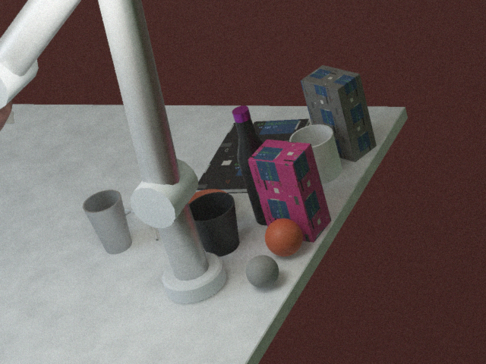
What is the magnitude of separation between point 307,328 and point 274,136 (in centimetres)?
110.9

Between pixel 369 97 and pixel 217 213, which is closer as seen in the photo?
pixel 217 213

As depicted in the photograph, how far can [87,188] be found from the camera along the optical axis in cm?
251.9

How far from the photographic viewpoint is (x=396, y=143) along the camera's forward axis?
4171 mm

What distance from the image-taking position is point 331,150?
7.475 feet

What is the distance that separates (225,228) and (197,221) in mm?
53

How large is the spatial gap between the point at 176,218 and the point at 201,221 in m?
0.13

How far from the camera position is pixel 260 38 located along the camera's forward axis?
16.945 ft

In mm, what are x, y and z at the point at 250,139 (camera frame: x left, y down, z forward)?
(-14, -76, 2150)

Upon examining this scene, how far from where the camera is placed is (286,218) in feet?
6.97

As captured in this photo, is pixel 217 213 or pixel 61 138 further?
pixel 61 138

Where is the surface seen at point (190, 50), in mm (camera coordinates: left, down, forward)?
(225, -569, 5243)

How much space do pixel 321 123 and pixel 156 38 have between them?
10.471 ft

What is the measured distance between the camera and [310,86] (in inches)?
90.86

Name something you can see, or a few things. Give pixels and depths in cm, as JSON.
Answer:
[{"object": "cup", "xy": [108, 220], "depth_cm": 223.1}]

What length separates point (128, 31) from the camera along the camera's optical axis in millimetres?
1824

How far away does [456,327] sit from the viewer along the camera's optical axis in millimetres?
3295

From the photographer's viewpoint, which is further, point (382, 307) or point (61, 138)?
point (382, 307)
